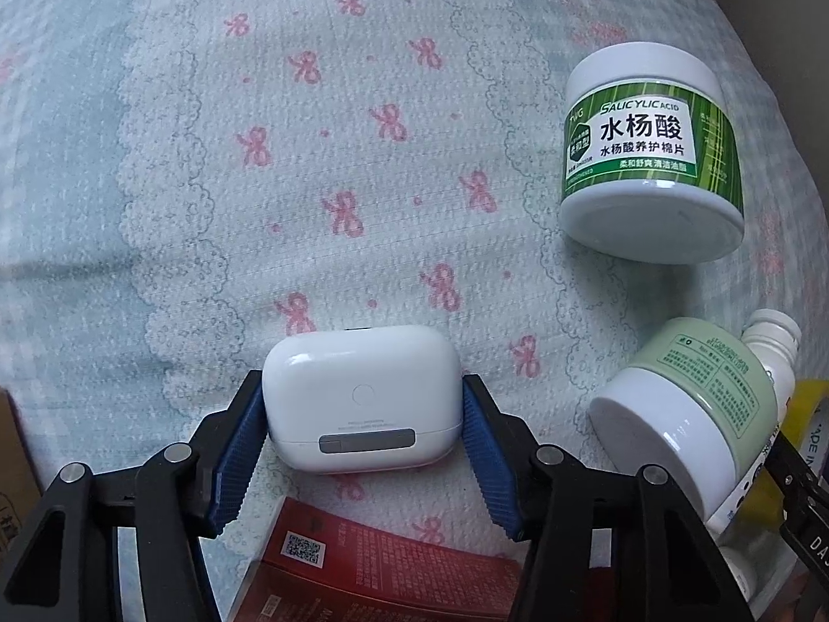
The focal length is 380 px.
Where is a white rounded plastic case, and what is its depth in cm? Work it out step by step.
Position in the image: (370, 398)
Edge pixels: (265, 407), (461, 392)
Size in the image = √((461 - 265)² + (407 - 392)²) = 197 px
Real size ≈ 5.5 cm
Distance = focal length × real size / size in the image = 380 × 5.5 / 197 = 10.6 cm
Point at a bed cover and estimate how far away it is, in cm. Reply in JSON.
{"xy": [174, 138], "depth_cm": 13.9}
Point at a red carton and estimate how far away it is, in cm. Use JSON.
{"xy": [335, 588], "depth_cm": 8.9}
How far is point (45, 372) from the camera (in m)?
0.130
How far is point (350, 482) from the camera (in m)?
0.135
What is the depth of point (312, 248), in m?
0.139
